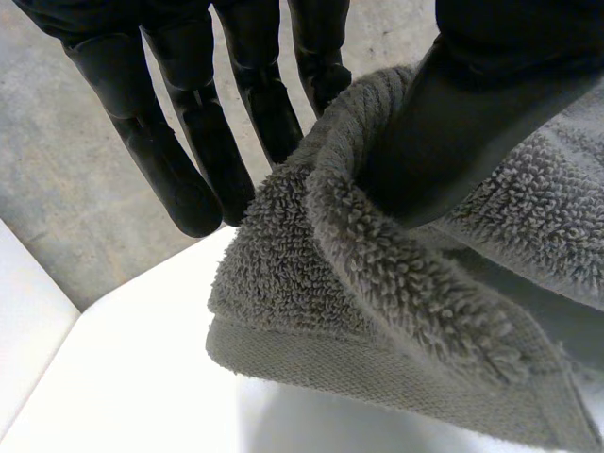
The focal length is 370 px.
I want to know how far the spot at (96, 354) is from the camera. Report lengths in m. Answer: That's 0.428 m.
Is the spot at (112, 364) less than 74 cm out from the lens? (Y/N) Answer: Y
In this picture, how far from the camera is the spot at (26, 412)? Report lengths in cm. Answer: Around 38.1 cm.
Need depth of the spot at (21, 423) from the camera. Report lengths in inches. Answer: Estimated at 14.4 in.
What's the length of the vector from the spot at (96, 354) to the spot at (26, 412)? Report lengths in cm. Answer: roughly 7.9 cm
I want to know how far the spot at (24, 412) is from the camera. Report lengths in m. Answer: 0.383 m or so.
